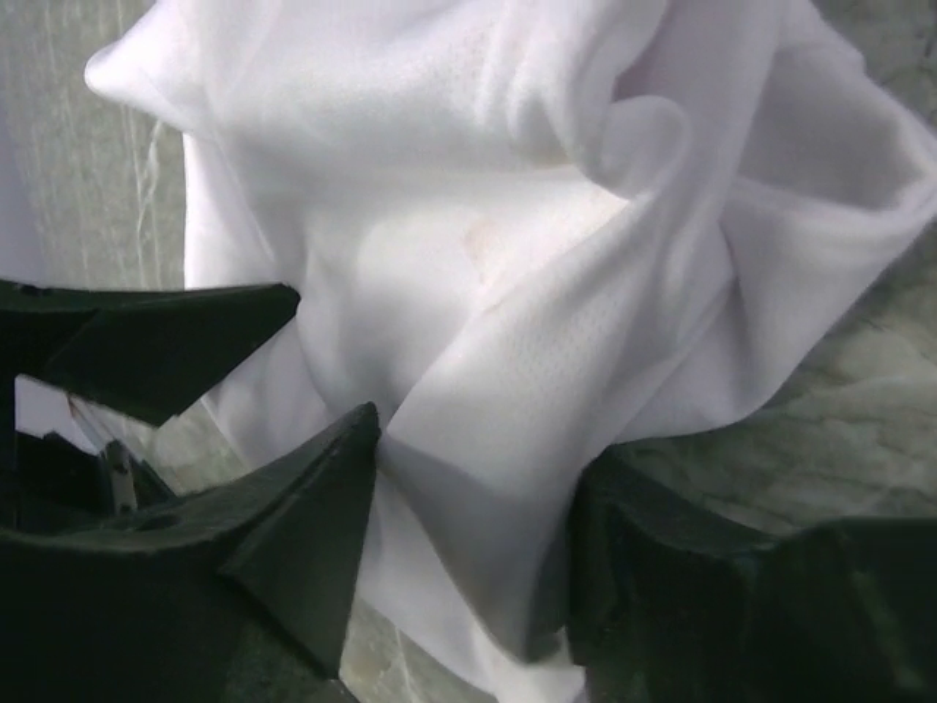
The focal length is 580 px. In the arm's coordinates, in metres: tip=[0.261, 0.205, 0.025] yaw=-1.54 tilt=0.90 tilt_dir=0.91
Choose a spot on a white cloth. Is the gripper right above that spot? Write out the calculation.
White cloth: at (567, 227)
Going straight down, the gripper lands at: (459, 420)
Offset right in the image ≈ 0.039 m
Offset up in the image ≈ 0.054 m
Image right, in the arm's axes = (cos(yaw), sin(yaw)) = (cos(-1.54), sin(-1.54)) = (0.031, -1.000)
Image up, in the arm's axes = (-sin(yaw), cos(yaw)) = (1.000, 0.031)
Move = offset right × image right + offset up × image up = 0.039 × (0.031, -1.000) + 0.054 × (1.000, 0.031) = (0.055, -0.037) m
Target = tip + move = (0.261, 0.205) + (0.055, -0.037) = (0.316, 0.168) m
Distance to move = √(0.055² + (-0.037)²) = 0.066 m
Lined up (within 0.02 m)? 0.066 ≥ 0.02, so no
